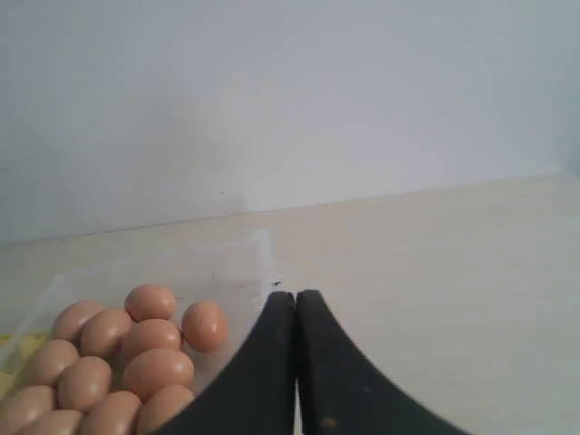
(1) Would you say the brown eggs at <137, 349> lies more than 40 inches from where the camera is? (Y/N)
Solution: N.
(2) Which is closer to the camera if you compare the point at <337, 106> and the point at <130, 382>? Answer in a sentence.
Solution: I'd say the point at <130, 382>.
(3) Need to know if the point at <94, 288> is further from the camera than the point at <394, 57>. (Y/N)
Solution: N.
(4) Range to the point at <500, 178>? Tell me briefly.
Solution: Looks like 27.9 inches.
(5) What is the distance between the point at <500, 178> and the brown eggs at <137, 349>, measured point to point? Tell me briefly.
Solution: Estimated: 23.1 inches.
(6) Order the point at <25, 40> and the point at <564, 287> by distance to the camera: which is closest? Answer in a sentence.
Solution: The point at <564, 287> sits closer.
